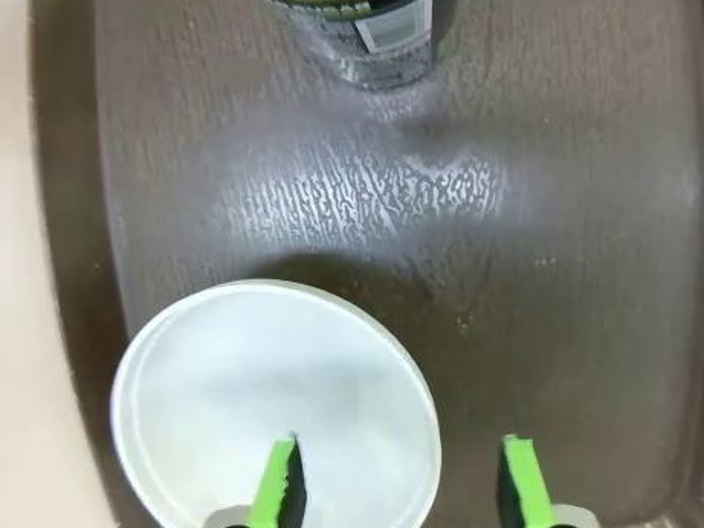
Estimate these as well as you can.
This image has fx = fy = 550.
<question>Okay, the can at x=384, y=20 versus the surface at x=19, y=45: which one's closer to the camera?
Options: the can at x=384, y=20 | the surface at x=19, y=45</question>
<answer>the can at x=384, y=20</answer>
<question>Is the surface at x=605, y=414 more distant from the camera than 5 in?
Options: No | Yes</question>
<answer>Yes</answer>
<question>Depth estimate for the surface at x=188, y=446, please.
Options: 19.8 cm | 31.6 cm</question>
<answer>19.8 cm</answer>
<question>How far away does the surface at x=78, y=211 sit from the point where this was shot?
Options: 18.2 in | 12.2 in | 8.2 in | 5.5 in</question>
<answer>8.2 in</answer>
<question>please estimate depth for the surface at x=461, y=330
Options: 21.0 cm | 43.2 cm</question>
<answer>21.0 cm</answer>
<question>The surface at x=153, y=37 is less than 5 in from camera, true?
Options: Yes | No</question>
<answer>No</answer>
